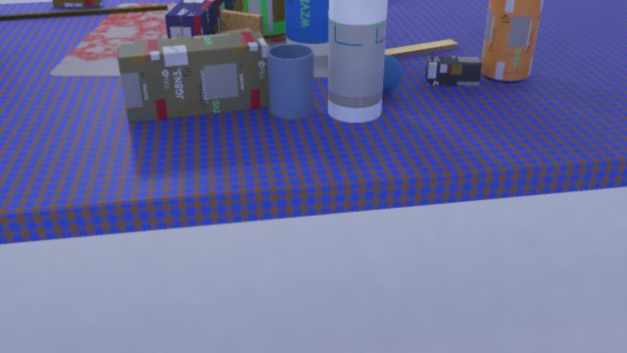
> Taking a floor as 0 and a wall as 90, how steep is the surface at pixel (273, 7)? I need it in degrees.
90°
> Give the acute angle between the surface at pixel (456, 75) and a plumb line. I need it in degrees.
0°
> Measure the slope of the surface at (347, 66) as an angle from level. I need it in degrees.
90°
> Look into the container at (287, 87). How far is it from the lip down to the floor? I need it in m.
0.051 m
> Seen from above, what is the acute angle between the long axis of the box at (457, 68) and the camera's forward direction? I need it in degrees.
86°
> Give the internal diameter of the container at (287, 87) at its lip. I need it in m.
0.040 m
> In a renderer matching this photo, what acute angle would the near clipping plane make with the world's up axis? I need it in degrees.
31°
